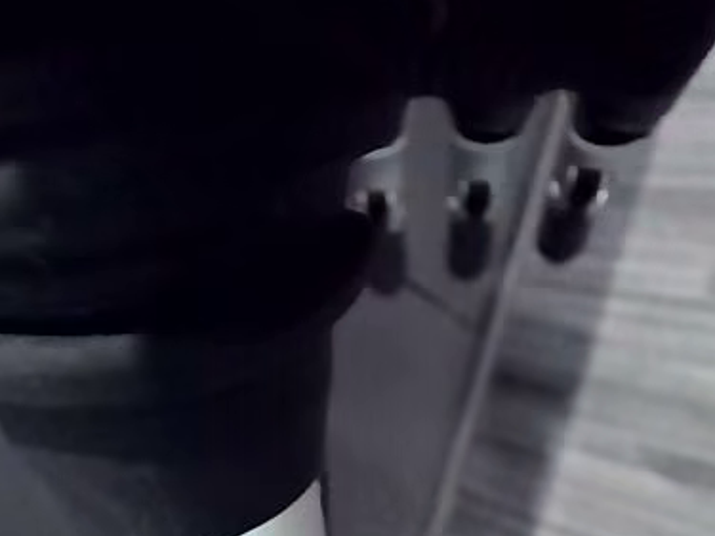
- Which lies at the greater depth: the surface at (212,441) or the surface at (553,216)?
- the surface at (553,216)
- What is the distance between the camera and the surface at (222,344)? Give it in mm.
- about 59 mm
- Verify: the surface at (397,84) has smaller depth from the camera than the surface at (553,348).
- yep
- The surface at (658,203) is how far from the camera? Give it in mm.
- about 551 mm
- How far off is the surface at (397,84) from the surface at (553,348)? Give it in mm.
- about 557 mm
